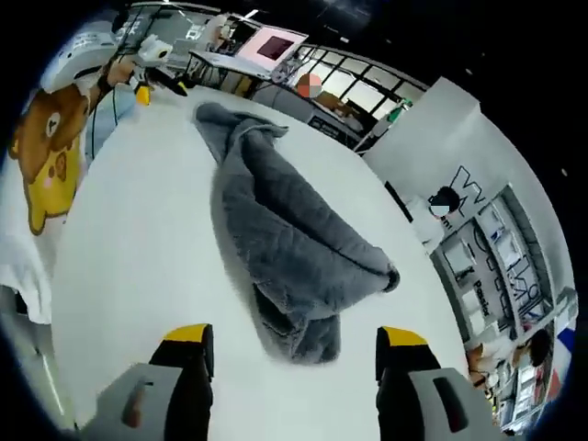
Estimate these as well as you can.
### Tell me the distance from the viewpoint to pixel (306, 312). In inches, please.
6.9 in.

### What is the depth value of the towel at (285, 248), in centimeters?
20.9 cm.

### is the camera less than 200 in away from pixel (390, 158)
Yep.

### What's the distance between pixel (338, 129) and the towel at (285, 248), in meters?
2.684 m.

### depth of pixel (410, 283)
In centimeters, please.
48.4 cm.

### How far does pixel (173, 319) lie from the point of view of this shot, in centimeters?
13.8 cm.

